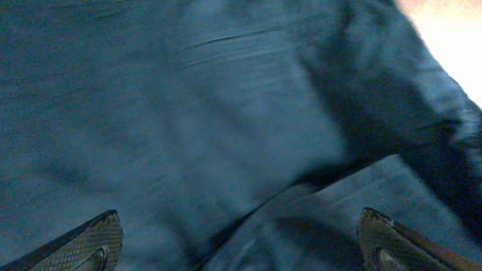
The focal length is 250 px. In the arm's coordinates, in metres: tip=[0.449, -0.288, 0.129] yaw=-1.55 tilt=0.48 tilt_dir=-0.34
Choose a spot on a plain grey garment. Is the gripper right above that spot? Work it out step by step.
Plain grey garment: pixel (186, 105)
Where the gripper would land: (213, 169)
Error right in the image ≈ -0.026 m
Error up in the image ≈ 0.060 m
Image right, in the arm's axes = (cos(yaw), sin(yaw)) = (cos(-1.55), sin(-1.55)) = (0.021, -1.000)
Image up, in the arm's axes = (-sin(yaw), cos(yaw)) = (1.000, 0.021)
Move = error right × image right + error up × image up = -0.026 × (0.021, -1.000) + 0.060 × (1.000, 0.021) = (0.059, 0.027) m
New position = tip + move = (0.449, -0.288) + (0.059, 0.027) = (0.508, -0.261) m
Length of the move = √(0.059² + 0.027²) = 0.065 m
Lined up (within 0.02 m)? 0.065 ≥ 0.02, so no
